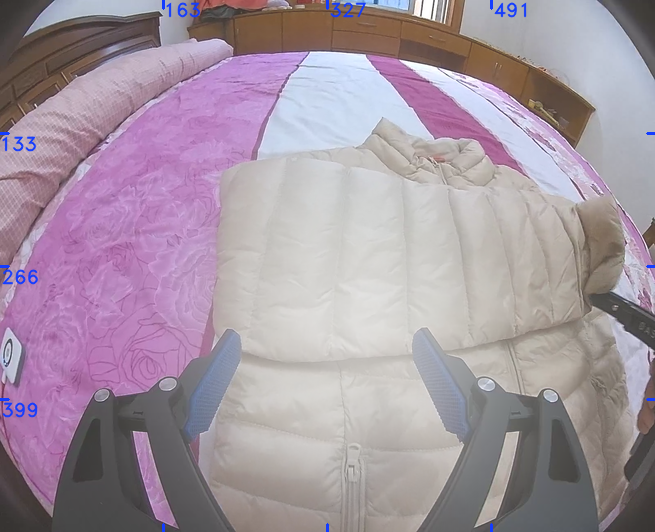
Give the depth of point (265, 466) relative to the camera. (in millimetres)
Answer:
about 110 millimetres
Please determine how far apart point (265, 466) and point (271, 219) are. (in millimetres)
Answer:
about 165 millimetres
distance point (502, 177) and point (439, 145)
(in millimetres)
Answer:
about 101 millimetres
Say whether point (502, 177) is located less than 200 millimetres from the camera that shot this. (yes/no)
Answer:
no
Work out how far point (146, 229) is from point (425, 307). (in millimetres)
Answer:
about 293 millimetres
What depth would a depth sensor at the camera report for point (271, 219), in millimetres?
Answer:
about 178 millimetres
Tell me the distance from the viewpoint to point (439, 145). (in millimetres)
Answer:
about 303 millimetres
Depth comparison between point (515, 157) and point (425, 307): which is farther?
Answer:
point (515, 157)
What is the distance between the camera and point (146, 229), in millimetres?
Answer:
about 238 millimetres
